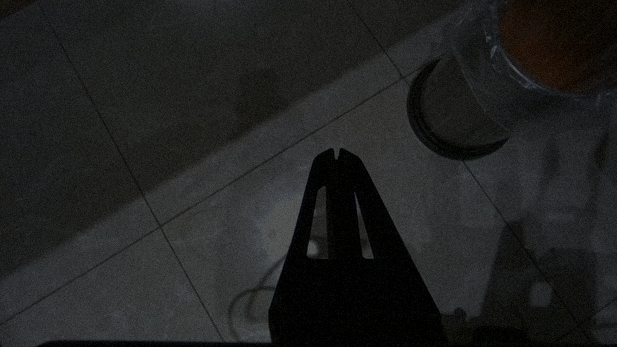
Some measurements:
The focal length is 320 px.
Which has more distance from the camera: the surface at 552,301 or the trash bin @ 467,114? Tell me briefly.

the surface at 552,301

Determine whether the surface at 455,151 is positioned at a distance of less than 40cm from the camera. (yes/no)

no

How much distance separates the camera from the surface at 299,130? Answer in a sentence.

The camera is 69.3cm from the surface at 299,130.

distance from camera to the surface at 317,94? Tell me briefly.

Looks like 70.6cm.

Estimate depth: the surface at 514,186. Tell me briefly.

Somewhere near 66.5cm.

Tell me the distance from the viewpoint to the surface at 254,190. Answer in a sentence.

I'd say 66.9cm.

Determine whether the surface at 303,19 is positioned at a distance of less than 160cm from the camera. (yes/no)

yes

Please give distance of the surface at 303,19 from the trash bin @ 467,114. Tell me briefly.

Around 42.5cm, point to point.

